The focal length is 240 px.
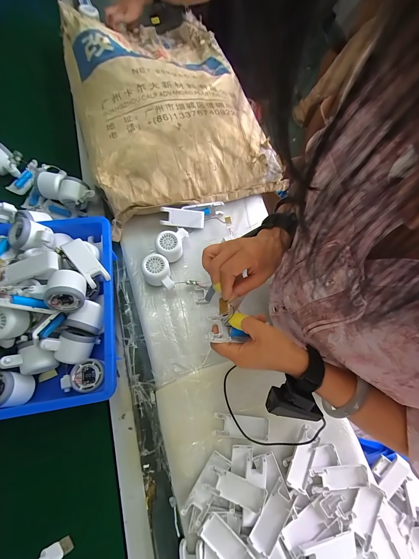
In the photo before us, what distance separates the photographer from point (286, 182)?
647 mm

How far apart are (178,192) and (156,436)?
51.2cm

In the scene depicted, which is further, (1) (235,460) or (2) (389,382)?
(1) (235,460)

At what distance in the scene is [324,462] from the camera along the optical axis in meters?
0.401

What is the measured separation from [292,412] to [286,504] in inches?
8.61

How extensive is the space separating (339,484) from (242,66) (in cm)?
144.2

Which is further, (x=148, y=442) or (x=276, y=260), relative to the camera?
(x=148, y=442)

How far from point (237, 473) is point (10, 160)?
0.829 metres

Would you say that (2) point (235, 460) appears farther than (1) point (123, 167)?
No

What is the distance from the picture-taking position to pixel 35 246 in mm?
484

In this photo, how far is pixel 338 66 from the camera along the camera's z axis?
5.288 feet

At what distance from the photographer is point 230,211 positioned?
63.5 cm

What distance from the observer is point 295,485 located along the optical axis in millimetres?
377

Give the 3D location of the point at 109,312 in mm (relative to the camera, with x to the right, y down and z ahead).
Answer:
(-190, 67, 469)

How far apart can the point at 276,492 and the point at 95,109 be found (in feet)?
2.861

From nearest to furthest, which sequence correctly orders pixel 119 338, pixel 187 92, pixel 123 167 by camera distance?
1. pixel 119 338
2. pixel 123 167
3. pixel 187 92

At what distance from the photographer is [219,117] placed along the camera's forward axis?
0.604m

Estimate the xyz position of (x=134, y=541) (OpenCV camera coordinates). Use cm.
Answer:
(-12.4, 43.6, 36.4)

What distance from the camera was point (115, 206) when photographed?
554 millimetres

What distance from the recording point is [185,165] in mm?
562

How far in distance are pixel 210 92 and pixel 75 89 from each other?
32.5 cm

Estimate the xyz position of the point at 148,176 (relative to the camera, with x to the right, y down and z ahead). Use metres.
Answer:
(-0.132, -0.223, 0.567)

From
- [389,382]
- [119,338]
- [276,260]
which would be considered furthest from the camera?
[119,338]
